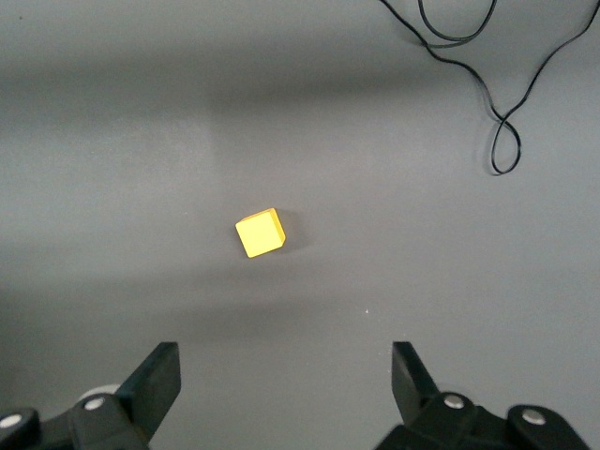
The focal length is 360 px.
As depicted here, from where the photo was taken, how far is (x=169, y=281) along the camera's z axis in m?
0.56

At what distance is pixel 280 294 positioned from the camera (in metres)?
0.55

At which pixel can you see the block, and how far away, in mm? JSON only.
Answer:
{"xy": [260, 232], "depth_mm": 489}

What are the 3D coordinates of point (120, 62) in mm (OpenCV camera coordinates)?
(-259, -233, 511)

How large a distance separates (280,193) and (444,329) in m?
0.32

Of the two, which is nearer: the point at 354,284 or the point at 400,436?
the point at 400,436

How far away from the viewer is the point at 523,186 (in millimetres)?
509

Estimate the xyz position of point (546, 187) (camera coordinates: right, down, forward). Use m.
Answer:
(0.344, -0.054, 0.508)

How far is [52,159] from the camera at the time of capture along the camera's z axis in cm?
53.9

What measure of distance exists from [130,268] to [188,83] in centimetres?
29.1

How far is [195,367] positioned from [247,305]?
5.47 inches

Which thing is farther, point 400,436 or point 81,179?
point 81,179

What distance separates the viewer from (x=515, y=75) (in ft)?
1.60

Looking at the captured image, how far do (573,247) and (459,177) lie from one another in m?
0.20

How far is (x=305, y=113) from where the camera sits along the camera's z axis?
1.670 feet

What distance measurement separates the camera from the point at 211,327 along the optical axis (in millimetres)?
568

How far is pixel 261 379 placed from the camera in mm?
579

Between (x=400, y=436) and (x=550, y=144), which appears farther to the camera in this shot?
(x=550, y=144)
